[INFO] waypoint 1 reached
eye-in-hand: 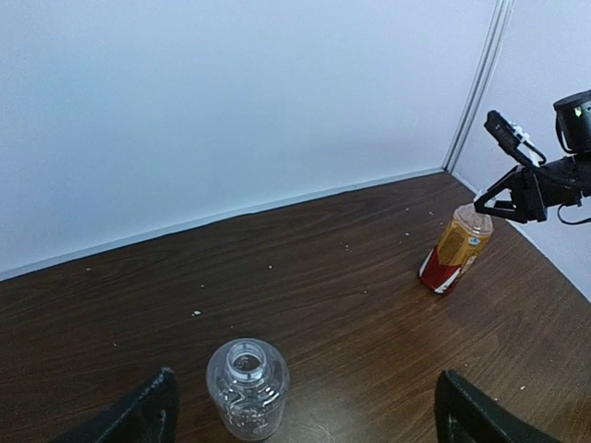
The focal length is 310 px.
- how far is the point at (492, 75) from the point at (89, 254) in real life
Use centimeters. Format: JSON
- {"value_cm": 101.2}
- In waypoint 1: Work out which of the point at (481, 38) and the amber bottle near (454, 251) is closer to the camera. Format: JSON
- {"value": "amber bottle near (454, 251)"}
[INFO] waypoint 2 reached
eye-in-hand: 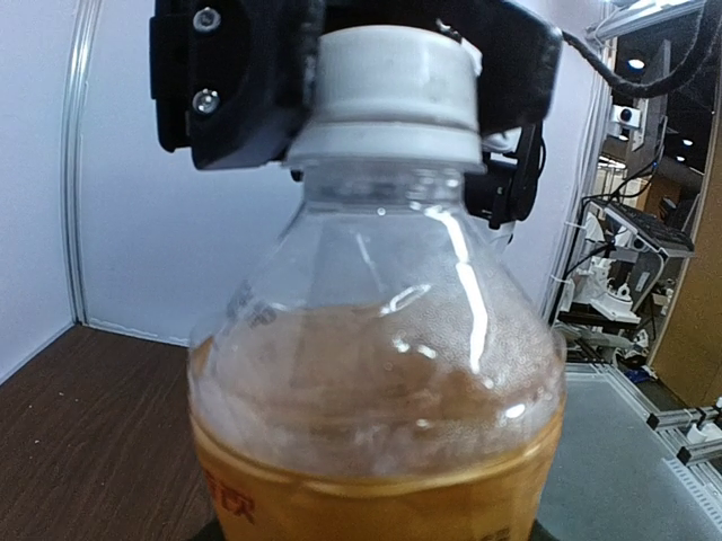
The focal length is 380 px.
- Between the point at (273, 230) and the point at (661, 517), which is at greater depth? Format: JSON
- {"value": "point at (273, 230)"}
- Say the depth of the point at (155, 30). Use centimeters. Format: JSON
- {"value_cm": 8.2}
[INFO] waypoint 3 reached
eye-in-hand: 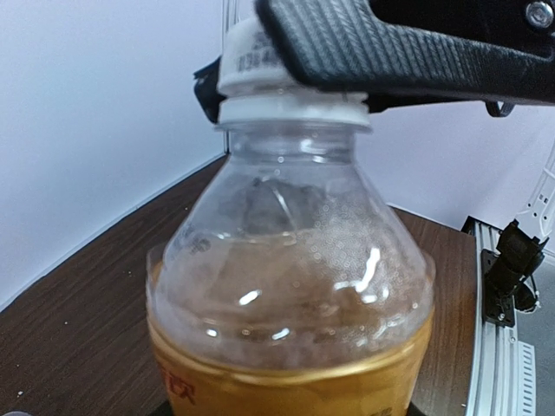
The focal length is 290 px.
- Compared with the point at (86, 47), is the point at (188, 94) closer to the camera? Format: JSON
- {"value": false}
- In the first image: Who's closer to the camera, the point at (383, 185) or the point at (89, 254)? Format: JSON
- {"value": "point at (89, 254)"}
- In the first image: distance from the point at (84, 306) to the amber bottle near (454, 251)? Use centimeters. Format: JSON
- {"value_cm": 57.1}
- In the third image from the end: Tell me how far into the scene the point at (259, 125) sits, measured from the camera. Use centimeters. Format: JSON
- {"value_cm": 50.4}
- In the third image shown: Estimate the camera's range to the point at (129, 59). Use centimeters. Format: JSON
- {"value_cm": 47.0}
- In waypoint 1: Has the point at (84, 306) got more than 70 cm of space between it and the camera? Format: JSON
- {"value": false}
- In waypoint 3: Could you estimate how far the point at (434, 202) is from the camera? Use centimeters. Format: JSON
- {"value_cm": 66.5}
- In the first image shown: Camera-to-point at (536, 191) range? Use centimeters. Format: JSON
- {"value_cm": 30.1}
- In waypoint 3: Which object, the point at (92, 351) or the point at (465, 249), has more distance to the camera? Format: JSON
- {"value": "point at (465, 249)"}
